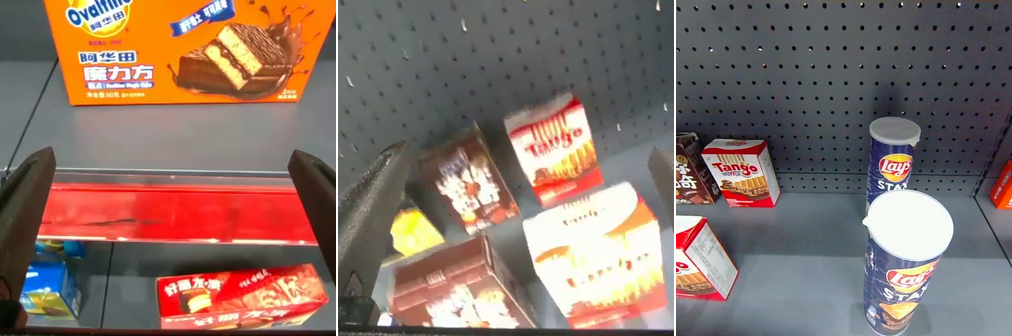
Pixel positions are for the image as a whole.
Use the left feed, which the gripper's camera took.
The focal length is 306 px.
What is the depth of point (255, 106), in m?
0.251
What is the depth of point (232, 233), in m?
0.213
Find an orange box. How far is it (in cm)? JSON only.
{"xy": [191, 47], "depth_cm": 21.8}
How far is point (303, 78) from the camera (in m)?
0.233
